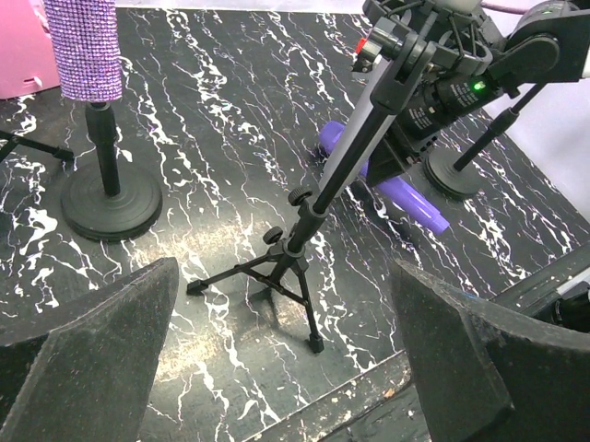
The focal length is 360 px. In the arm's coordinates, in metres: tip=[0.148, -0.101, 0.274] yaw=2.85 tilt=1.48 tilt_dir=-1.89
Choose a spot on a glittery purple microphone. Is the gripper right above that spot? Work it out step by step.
Glittery purple microphone: at (86, 47)
Going straight down, the gripper lands at: (206, 384)
Gap right in the image ≈ -0.119 m
Gap up in the image ≈ 0.138 m
Image right, in the arm's axes = (cos(yaw), sin(yaw)) = (cos(2.85), sin(2.85)) = (-0.958, 0.287)
Image up, in the arm's axes = (-sin(yaw), cos(yaw)) = (-0.287, -0.958)
Move = gap right × image right + gap up × image up = -0.119 × (-0.958, 0.287) + 0.138 × (-0.287, -0.958) = (0.074, -0.166) m
Goal = tip + move = (0.148, -0.101) + (0.074, -0.166) = (0.222, -0.267) m
Length of the move = √(0.074² + (-0.166)²) = 0.182 m
Lined up (within 0.02 m)? 0.182 ≥ 0.02, so no
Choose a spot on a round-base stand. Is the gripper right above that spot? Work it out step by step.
Round-base stand: at (113, 201)
Going straight down, the gripper lands at: (206, 384)
Gap right in the image ≈ -0.131 m
Gap up in the image ≈ 0.184 m
Image right, in the arm's axes = (cos(yaw), sin(yaw)) = (cos(2.85), sin(2.85)) = (-0.958, 0.287)
Image up, in the arm's axes = (-sin(yaw), cos(yaw)) = (-0.287, -0.958)
Move = gap right × image right + gap up × image up = -0.131 × (-0.958, 0.287) + 0.184 × (-0.287, -0.958) = (0.073, -0.214) m
Goal = tip + move = (0.148, -0.101) + (0.073, -0.214) = (0.221, -0.315) m
Length of the move = √(0.073² + (-0.214)²) = 0.226 m
Lined up (within 0.02 m)? 0.226 ≥ 0.02, so no
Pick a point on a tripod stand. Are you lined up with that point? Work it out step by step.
Tripod stand: at (295, 250)
Going straight down, the gripper lands at: (206, 384)
Gap right in the image ≈ 0.057 m
Gap up in the image ≈ 0.103 m
Image right, in the arm's axes = (cos(yaw), sin(yaw)) = (cos(2.85), sin(2.85)) = (-0.958, 0.287)
Image up, in the arm's axes = (-sin(yaw), cos(yaw)) = (-0.287, -0.958)
Move = gap right × image right + gap up × image up = 0.057 × (-0.958, 0.287) + 0.103 × (-0.287, -0.958) = (-0.084, -0.082) m
Goal = tip + move = (0.148, -0.101) + (-0.084, -0.082) = (0.064, -0.183) m
Length of the move = √((-0.084)² + (-0.082)²) = 0.117 m
Lined up (within 0.02 m)? 0.117 ≥ 0.02, so no
